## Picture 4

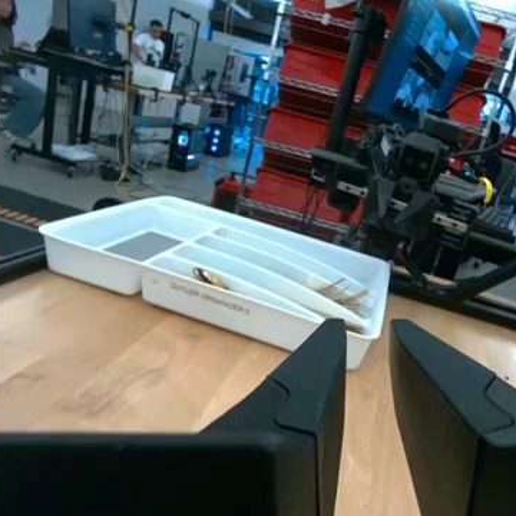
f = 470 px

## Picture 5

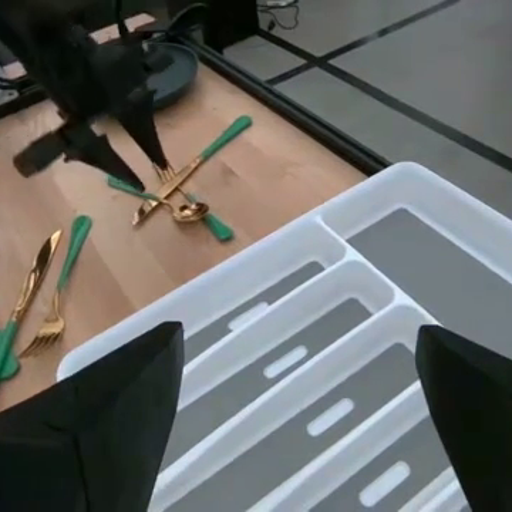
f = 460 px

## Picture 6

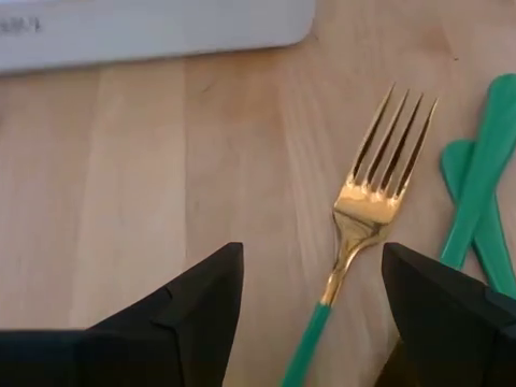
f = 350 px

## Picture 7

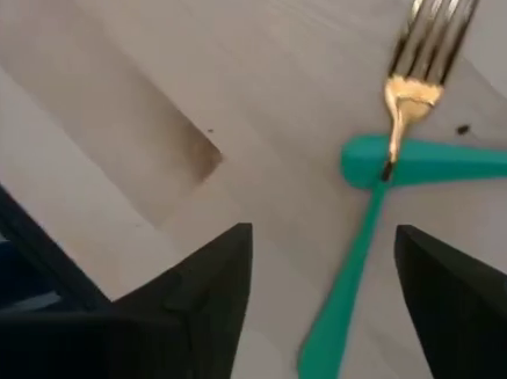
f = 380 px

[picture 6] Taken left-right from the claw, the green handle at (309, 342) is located 2 mm to the left.
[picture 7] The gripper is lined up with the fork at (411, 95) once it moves 36 mm to the right and 32 mm up.
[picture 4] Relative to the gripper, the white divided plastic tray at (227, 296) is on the left.
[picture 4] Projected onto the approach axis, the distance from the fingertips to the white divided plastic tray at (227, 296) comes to 340 mm.
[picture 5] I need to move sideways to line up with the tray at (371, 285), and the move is 86 mm to the right.
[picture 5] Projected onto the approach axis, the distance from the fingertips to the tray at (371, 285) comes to 266 mm.
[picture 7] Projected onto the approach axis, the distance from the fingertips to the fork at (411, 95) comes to 51 mm.
